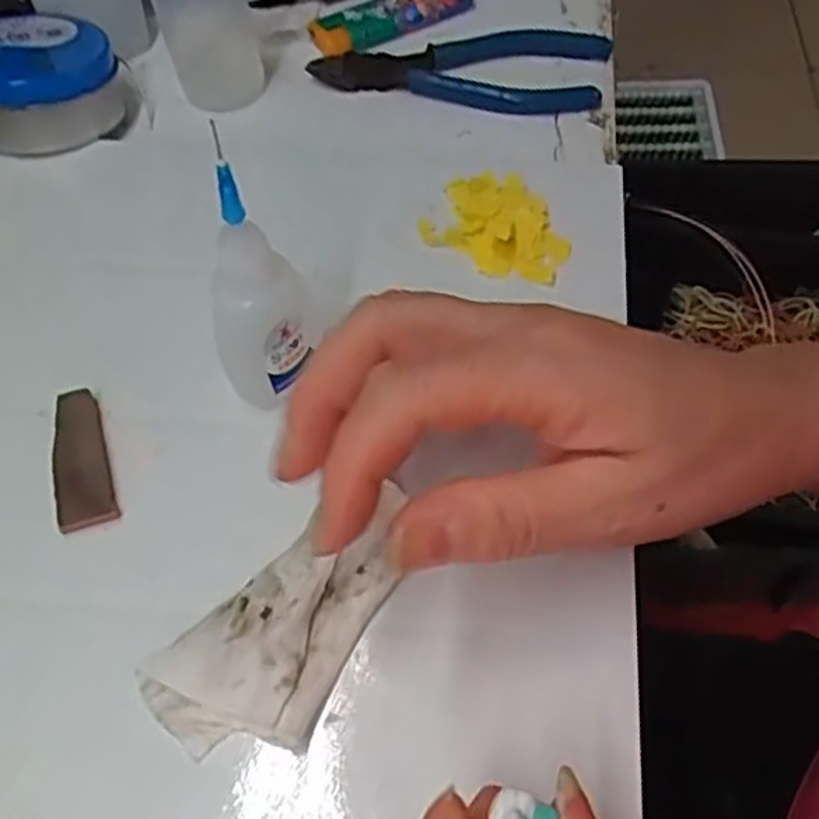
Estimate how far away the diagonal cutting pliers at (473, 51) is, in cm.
37.6
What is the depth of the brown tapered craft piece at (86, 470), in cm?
27.3
